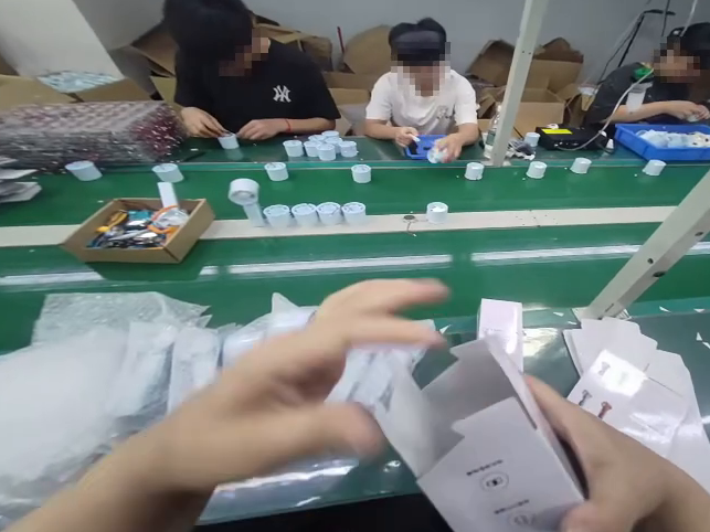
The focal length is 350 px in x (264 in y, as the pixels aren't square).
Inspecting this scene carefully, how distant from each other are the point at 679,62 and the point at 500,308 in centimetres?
192.8

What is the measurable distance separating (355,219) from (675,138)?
1238 mm

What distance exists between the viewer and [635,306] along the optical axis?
64.5cm

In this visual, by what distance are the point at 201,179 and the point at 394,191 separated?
61.3 centimetres

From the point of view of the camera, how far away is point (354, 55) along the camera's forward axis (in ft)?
10.12

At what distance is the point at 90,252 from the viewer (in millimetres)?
913

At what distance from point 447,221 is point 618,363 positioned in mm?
532

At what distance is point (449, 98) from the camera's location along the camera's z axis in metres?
1.16

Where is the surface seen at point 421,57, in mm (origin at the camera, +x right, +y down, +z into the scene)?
(189, -862, 954)

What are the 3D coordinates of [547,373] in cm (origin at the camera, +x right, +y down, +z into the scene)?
(32.7, 24.6, 59.3)

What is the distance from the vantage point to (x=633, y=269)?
47.6 centimetres

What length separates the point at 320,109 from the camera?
52.60 inches

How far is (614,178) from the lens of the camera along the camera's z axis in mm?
1070

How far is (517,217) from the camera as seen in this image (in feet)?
2.88

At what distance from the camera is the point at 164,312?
735 millimetres

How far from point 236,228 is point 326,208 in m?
0.23

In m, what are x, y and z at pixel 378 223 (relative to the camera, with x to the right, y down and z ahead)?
(0.059, -0.140, 0.895)
